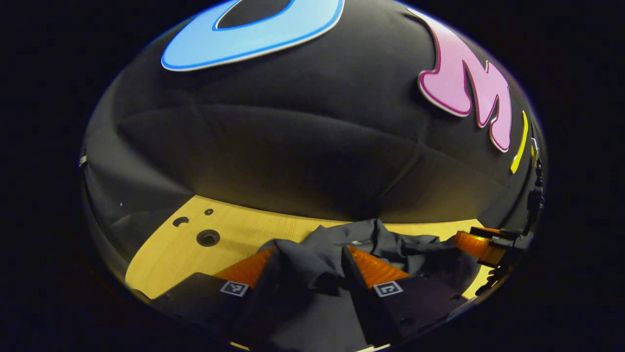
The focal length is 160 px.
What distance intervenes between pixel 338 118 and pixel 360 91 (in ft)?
0.16

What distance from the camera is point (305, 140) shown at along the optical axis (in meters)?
0.20

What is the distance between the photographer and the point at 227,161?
0.746 ft

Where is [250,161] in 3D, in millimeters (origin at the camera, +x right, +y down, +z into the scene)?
(-95, -33, 226)

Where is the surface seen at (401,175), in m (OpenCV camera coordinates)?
(0.151, -0.008, 0.234)

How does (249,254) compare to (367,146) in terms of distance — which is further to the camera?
(249,254)

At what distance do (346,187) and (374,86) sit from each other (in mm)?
182

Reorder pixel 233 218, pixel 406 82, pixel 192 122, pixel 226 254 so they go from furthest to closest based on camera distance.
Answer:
pixel 233 218, pixel 226 254, pixel 192 122, pixel 406 82

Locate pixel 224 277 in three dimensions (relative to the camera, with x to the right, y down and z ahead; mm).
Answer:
(-56, 70, 69)

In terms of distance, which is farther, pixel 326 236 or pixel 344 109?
pixel 326 236

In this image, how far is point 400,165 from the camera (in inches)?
8.57

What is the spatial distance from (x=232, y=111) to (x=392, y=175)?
0.26 metres

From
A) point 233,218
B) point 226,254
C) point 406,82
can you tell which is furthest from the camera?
point 233,218

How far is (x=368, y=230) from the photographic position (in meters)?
0.31

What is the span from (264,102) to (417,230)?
47.1 cm

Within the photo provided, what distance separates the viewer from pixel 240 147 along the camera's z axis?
8.20 inches

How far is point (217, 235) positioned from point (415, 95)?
0.43 meters

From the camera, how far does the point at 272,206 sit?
31.7 cm

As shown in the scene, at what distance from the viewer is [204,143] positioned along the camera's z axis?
0.657 ft

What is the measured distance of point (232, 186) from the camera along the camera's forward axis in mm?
273

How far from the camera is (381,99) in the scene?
0.497ft

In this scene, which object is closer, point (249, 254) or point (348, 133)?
point (348, 133)

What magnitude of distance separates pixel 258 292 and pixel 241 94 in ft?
0.72
